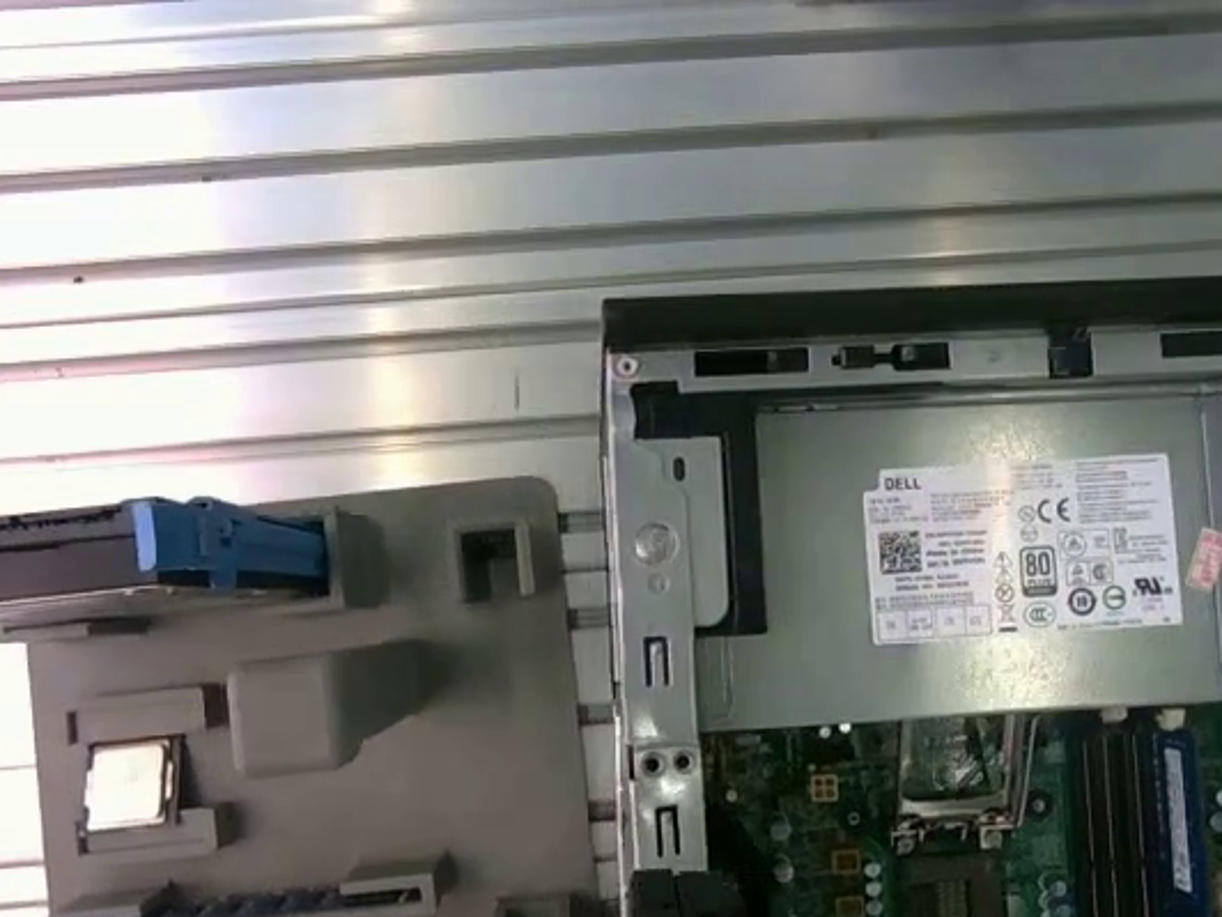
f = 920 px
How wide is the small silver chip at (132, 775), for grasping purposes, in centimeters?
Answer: 3.4 cm
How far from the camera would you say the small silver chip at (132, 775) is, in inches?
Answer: 14.0 in
